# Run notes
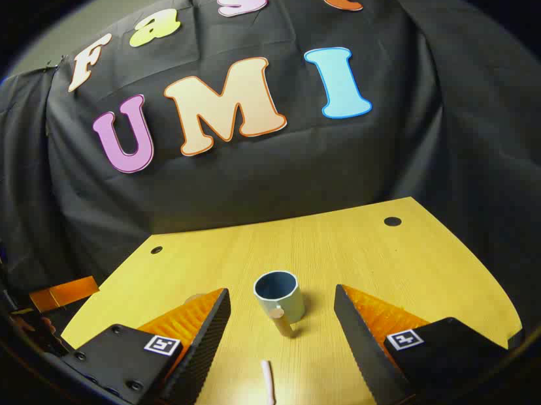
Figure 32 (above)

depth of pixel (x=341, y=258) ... 0.485 metres
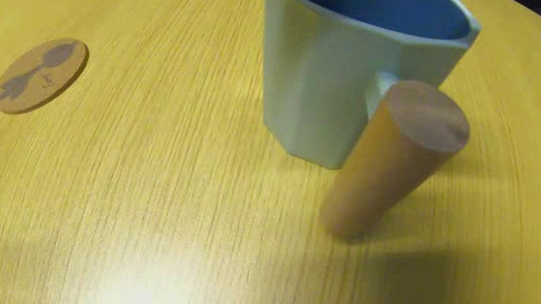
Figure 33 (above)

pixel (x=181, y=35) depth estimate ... 0.227 metres
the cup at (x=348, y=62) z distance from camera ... 0.104 metres
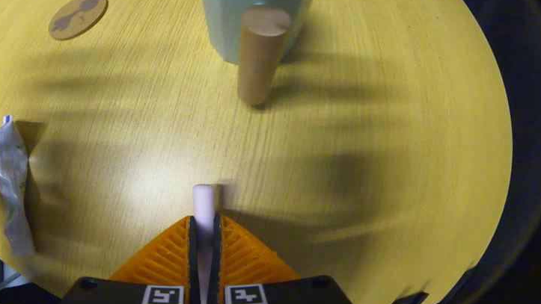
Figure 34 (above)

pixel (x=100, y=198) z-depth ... 0.159 metres
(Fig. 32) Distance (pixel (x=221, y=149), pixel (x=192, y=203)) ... 0.245 metres
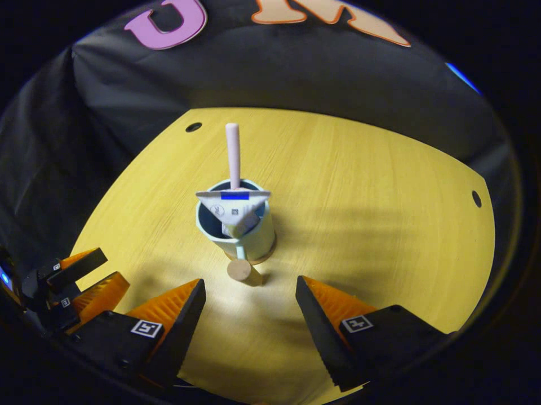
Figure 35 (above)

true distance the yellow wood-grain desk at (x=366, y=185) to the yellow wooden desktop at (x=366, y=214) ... 0.069 metres
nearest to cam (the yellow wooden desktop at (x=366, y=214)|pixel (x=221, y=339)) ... pixel (x=221, y=339)
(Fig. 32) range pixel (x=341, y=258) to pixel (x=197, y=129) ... 0.591 metres
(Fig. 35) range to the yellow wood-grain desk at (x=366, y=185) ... 0.323 metres
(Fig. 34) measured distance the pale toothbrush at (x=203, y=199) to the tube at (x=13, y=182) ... 0.181 metres
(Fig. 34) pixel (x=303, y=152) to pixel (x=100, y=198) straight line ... 0.173 metres
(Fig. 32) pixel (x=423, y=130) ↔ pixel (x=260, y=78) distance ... 0.596 metres
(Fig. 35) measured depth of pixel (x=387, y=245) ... 0.256 metres
